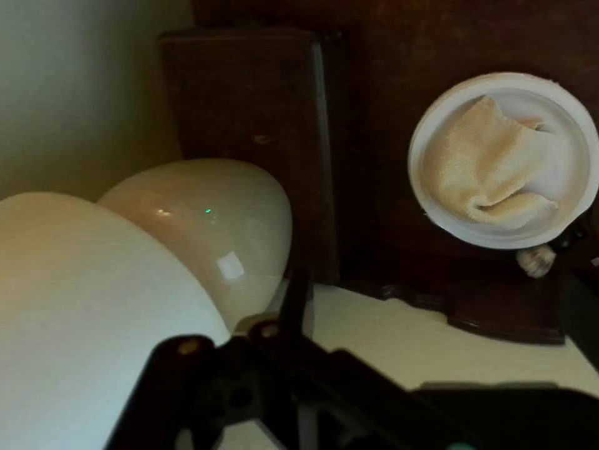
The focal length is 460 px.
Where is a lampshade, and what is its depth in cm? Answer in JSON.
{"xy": [63, 325], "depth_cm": 29.1}
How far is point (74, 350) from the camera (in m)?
0.289
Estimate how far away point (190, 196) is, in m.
0.498
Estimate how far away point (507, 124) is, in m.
0.595
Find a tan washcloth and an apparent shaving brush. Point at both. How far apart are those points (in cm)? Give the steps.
Tan washcloth: pixel (493, 165), depth ≈ 62.0 cm
Apparent shaving brush: pixel (536, 259), depth ≈ 68.7 cm
Offset in the image plane ≈ 15.6 cm
Depth offset = 68.7 - 62.0 = 6.7 cm
Total distance = √(offset in the image plane² + depth offset²) = √(15.6² + 6.7²) = 17.0 cm
